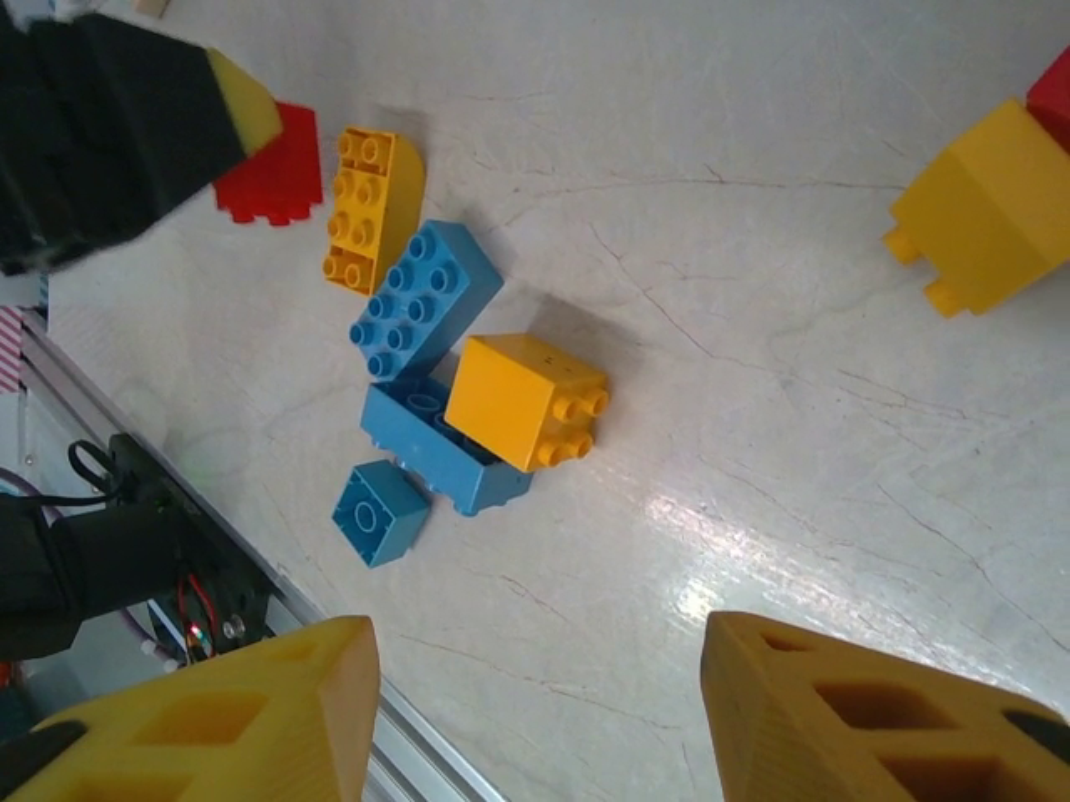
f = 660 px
The yellow brick at column 525, row 400 is how far from the camera in inches?
Answer: 8.0
The small blue brick at column 440, row 284 is how far from the camera in inches?
Answer: 9.3
The smooth blue brick at column 403, row 418 is how far from the camera in inches?
Answer: 9.4
The red lego at column 276, row 184 is how far from the camera in inches?
Answer: 10.1
How much jaw opening does the yellow brick at column 525, row 400 require in inches?
Answer: 1.9
